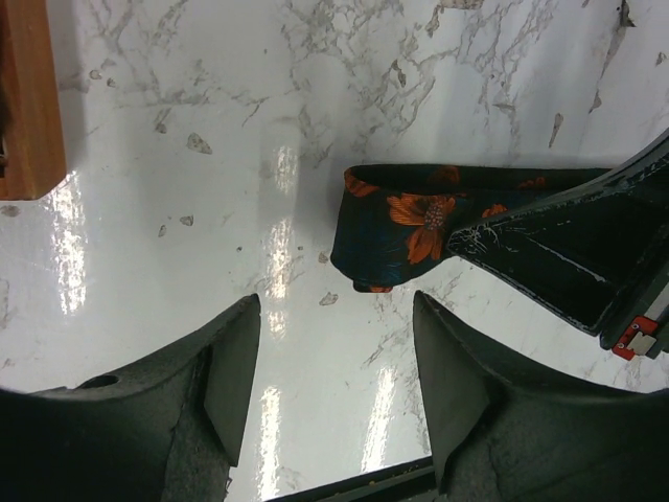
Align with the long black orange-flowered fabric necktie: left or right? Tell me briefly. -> For the long black orange-flowered fabric necktie, it's right.
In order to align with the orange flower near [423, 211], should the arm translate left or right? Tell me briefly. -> Looks like right.
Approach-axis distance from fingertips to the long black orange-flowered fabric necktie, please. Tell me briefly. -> Something like 45 millimeters.
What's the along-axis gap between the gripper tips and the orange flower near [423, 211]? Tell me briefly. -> Roughly 50 millimeters ahead of the tips.
